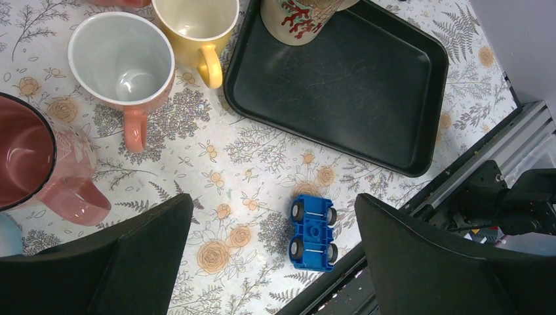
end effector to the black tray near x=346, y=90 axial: 0.278 m
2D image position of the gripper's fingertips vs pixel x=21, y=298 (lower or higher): higher
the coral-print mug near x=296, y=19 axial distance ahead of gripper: 0.281 m
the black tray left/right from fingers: 0.105 m right
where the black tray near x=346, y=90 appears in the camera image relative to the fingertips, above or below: above
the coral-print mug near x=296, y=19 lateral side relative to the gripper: right
